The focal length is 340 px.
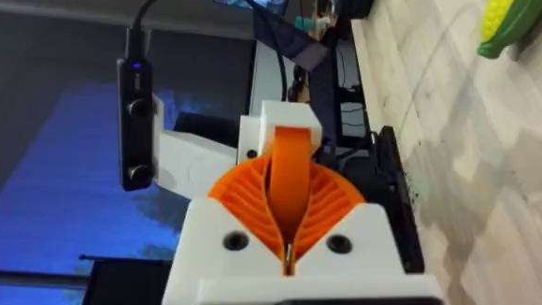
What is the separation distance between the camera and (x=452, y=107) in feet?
1.039

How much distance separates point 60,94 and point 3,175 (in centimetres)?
68.5

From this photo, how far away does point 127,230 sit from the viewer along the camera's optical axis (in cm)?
220.7

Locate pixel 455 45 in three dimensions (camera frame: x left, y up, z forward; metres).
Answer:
(-0.175, 0.102, 0.319)

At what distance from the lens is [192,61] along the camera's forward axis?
2.874 meters

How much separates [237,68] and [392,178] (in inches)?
103.10

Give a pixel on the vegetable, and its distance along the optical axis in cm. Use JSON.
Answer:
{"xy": [515, 20], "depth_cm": 21.7}

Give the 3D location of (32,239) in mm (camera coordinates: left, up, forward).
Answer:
(1470, -533, 2137)

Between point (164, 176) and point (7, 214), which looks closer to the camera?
point (164, 176)

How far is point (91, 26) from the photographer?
114.81 inches

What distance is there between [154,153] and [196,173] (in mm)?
45

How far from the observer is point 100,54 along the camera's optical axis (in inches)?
110.16

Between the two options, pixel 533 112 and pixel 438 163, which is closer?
pixel 533 112

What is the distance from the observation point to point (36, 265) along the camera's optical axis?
2076mm

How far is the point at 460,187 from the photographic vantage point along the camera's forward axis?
297mm

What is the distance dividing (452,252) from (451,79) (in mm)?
159

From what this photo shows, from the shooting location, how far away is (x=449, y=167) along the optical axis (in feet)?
1.034

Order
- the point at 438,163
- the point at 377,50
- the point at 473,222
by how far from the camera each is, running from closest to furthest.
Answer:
the point at 473,222 < the point at 438,163 < the point at 377,50
